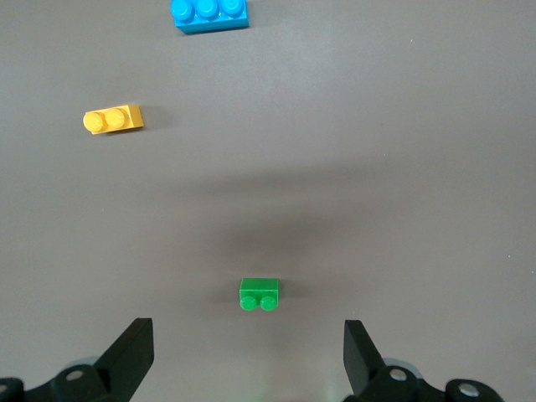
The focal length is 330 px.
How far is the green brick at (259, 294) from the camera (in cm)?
52.0
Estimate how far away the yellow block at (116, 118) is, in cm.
43.1
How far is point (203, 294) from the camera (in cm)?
56.6
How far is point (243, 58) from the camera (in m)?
0.450
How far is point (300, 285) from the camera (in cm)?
55.7
